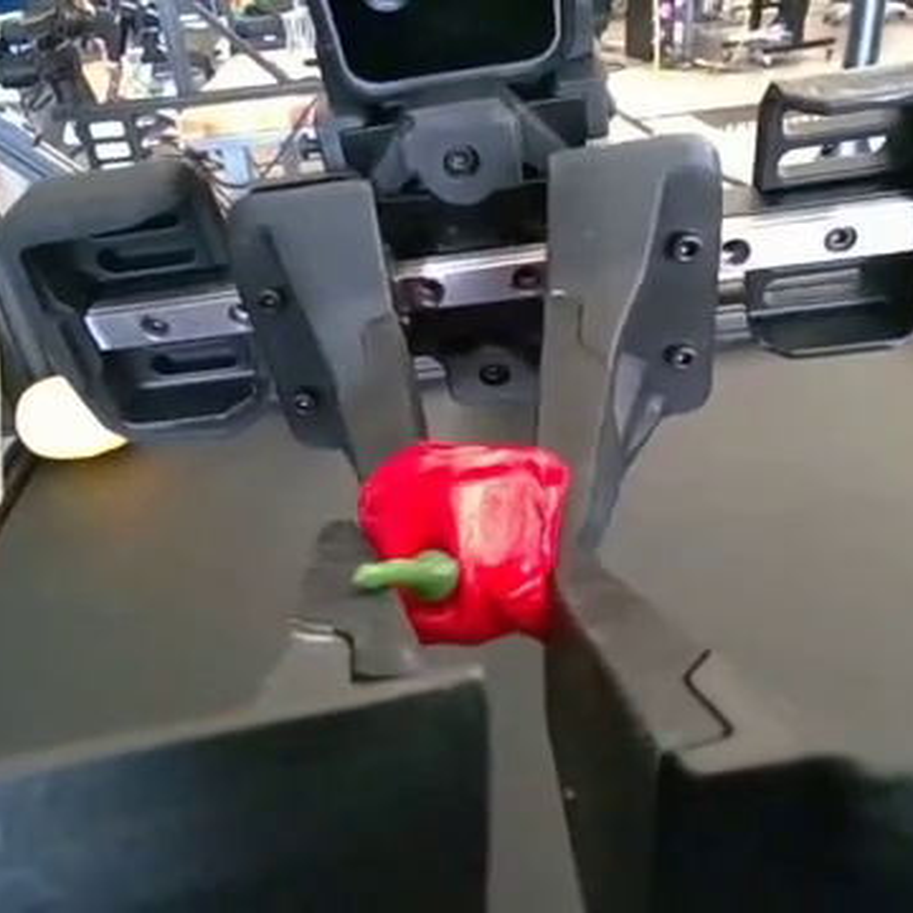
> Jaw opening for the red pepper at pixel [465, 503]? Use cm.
2.6 centimetres
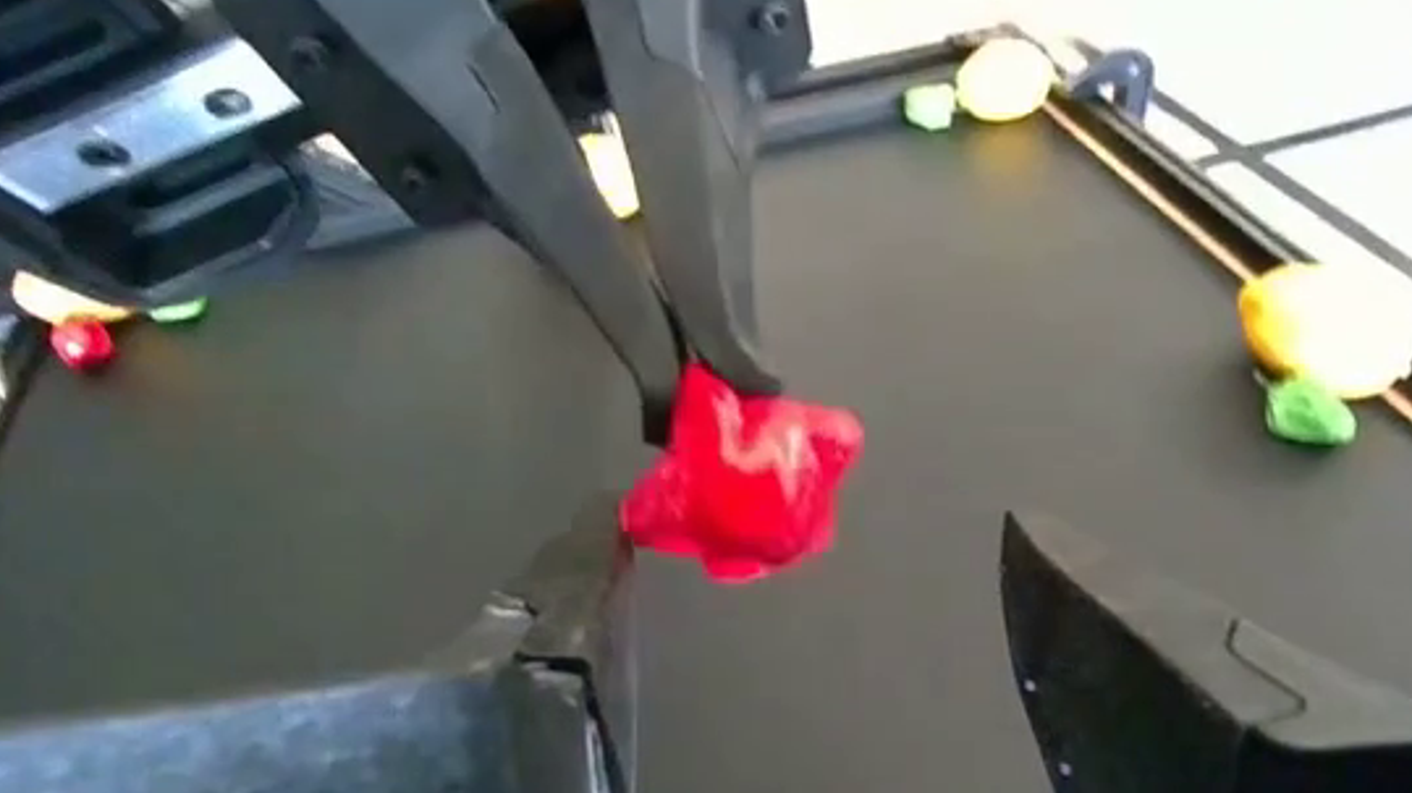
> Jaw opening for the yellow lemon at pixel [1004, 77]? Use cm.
6.7 centimetres
